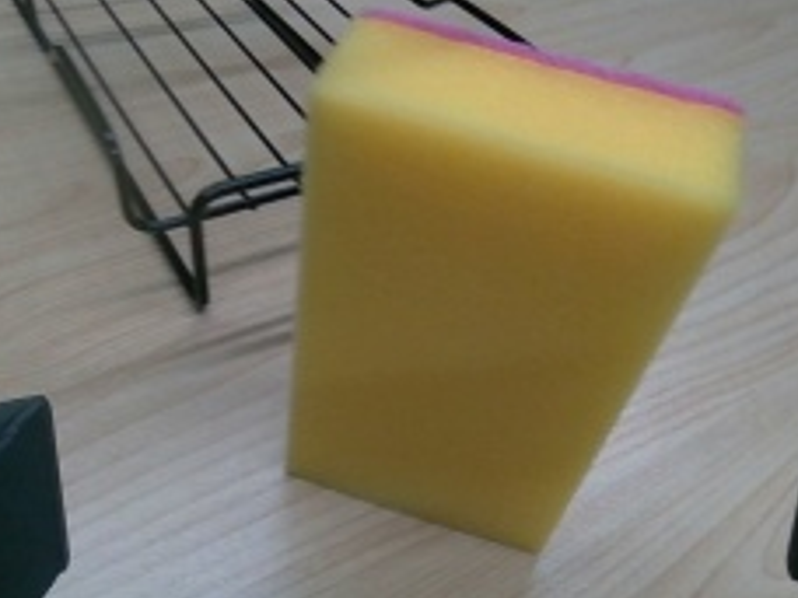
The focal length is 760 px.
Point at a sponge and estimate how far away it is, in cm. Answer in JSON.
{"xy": [509, 278], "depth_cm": 13.3}
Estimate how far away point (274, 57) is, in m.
0.340
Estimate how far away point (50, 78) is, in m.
0.309
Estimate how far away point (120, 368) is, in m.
0.217
